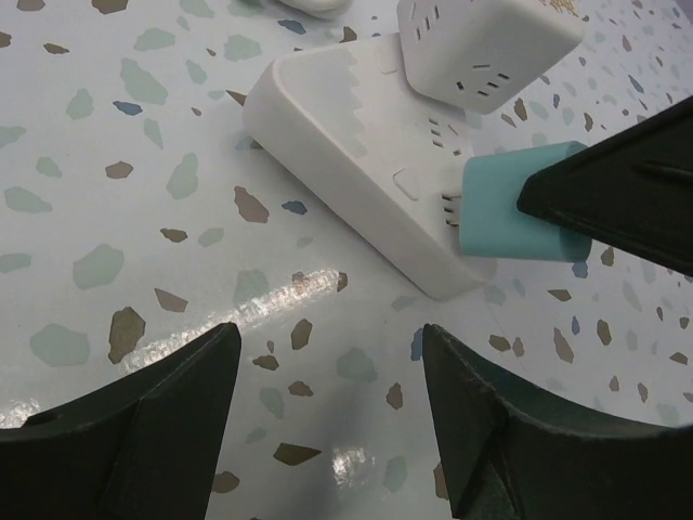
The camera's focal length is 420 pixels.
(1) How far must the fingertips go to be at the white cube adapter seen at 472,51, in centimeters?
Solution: About 12.7 centimeters.
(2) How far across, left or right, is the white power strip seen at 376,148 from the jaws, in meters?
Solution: Best guess: 0.018 meters right.
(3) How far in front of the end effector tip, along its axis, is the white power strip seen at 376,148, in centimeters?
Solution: 7.3 centimeters in the pointing direction.
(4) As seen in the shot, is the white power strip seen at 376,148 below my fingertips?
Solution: No.
